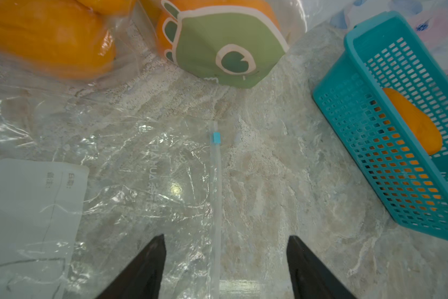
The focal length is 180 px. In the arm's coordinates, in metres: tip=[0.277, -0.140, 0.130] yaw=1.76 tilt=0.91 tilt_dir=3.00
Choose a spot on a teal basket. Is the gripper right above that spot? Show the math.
Teal basket: at (432, 192)
Spot straight below the gripper: (186, 230)
Offset right in the image ≈ 0.317 m
Offset up in the image ≈ 0.040 m
Image right, in the arm's axes = (cos(yaw), sin(yaw)) = (cos(1.76), sin(1.76)) = (-0.188, 0.982)
Image up, in the arm's axes = (-sin(yaw), cos(yaw)) = (-0.982, -0.188)
Move = offset right * image right + offset up * image up = 0.317 * (-0.188, 0.982) + 0.040 * (-0.982, -0.188) = (-0.099, 0.304) m
Goal = tip + move = (0.277, -0.140) + (-0.099, 0.304) = (0.178, 0.164) m
Distance to move = sqrt((-0.099)^2 + 0.304^2) = 0.320 m
Lined up (within 0.02 m)? 0.320 >= 0.02, so no
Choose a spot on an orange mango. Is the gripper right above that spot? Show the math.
Orange mango: at (31, 22)
Spot straight below the gripper: (186, 230)
Offset right in the image ≈ -0.137 m
Offset up in the image ≈ 0.135 m
Image right, in the arm's axes = (cos(yaw), sin(yaw)) = (cos(1.76), sin(1.76)) = (-0.188, 0.982)
Image up, in the arm's axes = (-sin(yaw), cos(yaw)) = (-0.982, -0.188)
Move = offset right * image right + offset up * image up = -0.137 * (-0.188, 0.982) + 0.135 * (-0.982, -0.188) = (-0.107, -0.160) m
Goal = tip + move = (0.277, -0.140) + (-0.107, -0.160) = (0.170, -0.300) m
Distance to move = sqrt((-0.107)^2 + (-0.160)^2) = 0.192 m
Lined up (within 0.02 m)? 0.192 >= 0.02, so no
